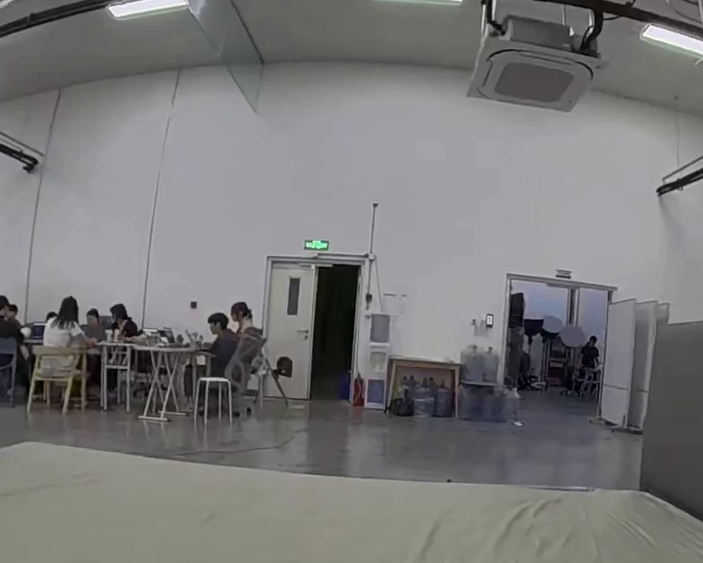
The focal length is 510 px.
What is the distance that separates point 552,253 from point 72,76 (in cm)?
863.2

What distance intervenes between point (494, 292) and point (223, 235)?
13.692 feet

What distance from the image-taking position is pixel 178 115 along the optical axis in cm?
806.1

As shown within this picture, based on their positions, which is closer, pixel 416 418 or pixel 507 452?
pixel 507 452

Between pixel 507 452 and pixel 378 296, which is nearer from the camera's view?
pixel 507 452

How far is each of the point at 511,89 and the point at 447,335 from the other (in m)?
3.900

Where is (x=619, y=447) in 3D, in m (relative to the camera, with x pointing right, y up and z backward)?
(2.993, -1.757, -4.916)

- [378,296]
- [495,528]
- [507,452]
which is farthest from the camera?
[378,296]

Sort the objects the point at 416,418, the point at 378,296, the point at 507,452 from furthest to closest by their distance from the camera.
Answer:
1. the point at 378,296
2. the point at 416,418
3. the point at 507,452

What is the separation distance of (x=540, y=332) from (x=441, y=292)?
197.6 cm

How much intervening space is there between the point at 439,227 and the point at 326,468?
186.72 inches

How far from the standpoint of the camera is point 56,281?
789.9 centimetres

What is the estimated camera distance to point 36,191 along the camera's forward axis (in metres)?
8.124

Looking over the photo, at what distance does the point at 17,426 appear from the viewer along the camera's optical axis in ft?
13.169

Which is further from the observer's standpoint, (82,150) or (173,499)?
(82,150)

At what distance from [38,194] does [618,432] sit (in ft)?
33.007

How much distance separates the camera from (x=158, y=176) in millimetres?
7962

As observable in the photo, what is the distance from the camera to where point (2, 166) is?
8.258 metres

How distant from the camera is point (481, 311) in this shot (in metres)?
7.314

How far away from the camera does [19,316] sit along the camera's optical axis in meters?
7.916

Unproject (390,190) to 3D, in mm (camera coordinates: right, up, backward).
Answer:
(560, 1384, -7647)

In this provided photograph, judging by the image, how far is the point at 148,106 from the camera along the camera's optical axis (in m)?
8.126

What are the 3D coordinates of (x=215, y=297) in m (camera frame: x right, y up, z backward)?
(-2.067, -0.194, -7.669)
